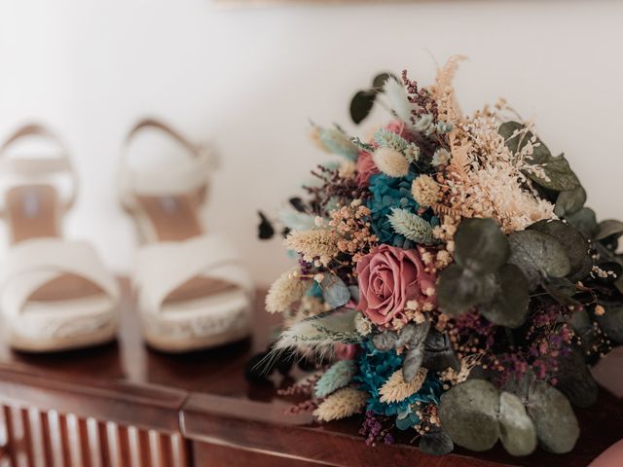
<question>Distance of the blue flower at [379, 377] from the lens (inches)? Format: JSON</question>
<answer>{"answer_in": 27.3}</answer>
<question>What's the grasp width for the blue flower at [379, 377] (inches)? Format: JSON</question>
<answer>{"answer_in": 2.2}</answer>
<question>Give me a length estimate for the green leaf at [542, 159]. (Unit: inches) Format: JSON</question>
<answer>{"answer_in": 2.6}</answer>
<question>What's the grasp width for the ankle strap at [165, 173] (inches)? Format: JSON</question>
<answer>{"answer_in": 2.6}</answer>
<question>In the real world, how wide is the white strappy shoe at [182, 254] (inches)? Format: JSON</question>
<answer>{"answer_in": 3.3}</answer>
